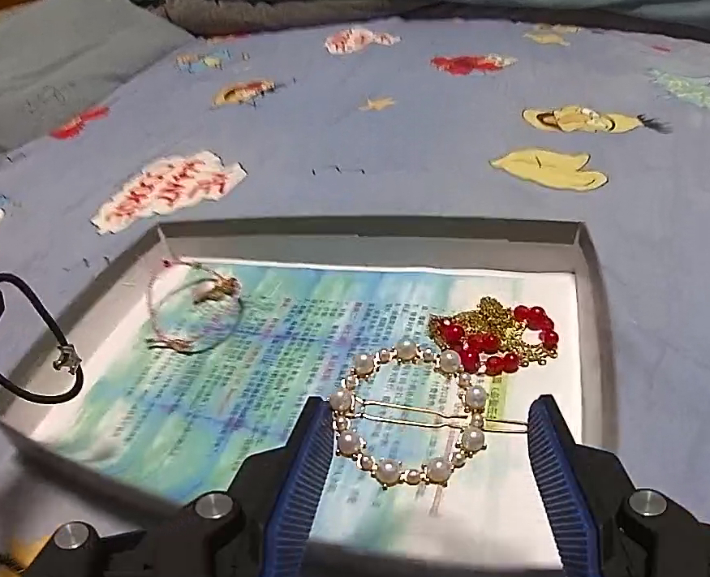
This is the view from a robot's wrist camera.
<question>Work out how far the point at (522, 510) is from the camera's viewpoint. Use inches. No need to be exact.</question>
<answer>approximately 7in</answer>
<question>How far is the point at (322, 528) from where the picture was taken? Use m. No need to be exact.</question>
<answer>approximately 0.18m</answer>
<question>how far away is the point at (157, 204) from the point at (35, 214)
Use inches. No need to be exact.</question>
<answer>approximately 7in</answer>
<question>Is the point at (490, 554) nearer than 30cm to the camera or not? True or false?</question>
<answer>true</answer>
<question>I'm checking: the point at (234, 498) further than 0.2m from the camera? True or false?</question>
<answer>false</answer>
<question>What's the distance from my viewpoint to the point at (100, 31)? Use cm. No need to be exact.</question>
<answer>approximately 98cm</answer>
